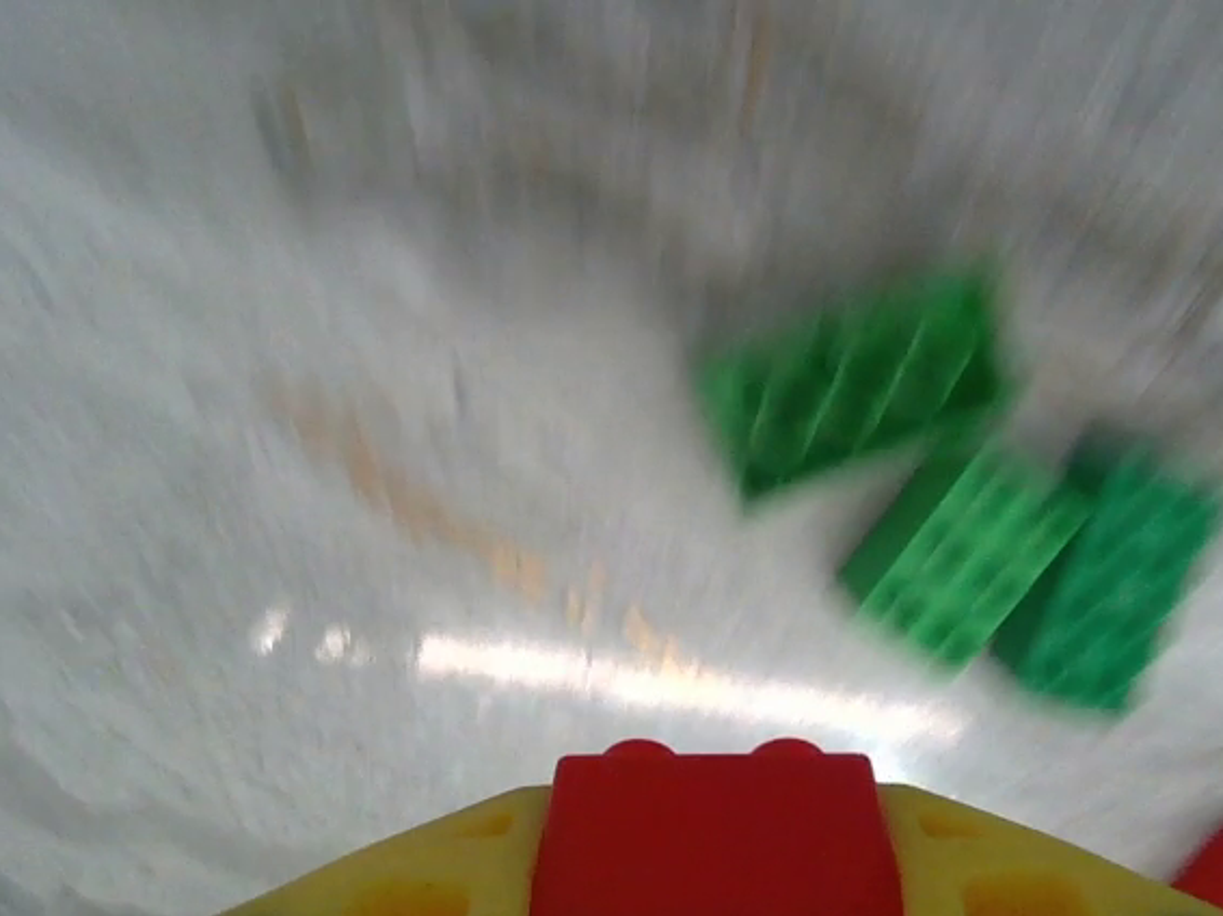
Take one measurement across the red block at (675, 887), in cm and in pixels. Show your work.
Actual size ≈ 3.0 cm
Endpoints: (532, 887), (899, 887)
Size in pixels = 899 - 532 = 367 px
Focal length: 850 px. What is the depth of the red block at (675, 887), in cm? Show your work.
Depth = focal length · actual size / size in pixels = 850 · 3.0 / 367 = 6.9 cm
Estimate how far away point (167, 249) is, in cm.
16.5
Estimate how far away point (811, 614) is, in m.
0.208
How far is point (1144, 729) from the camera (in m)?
0.233
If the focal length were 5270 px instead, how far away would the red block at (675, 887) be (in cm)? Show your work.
Depth = focal length · actual size / size in pixels = 5270 · 3.0 / 367 = 43.1 cm
